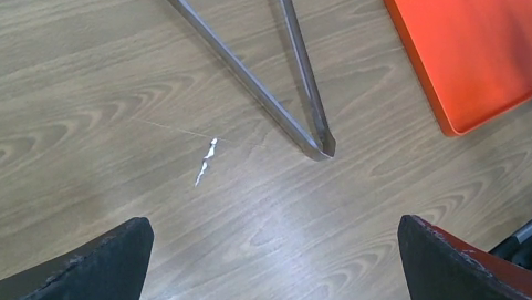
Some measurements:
Give the sideways direction in the photo in which the small white scrap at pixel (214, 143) must be moved to align with the gripper.
right
Would the gripper fingertips overshoot the small white scrap given a forward move of 3.8 inches?
nope
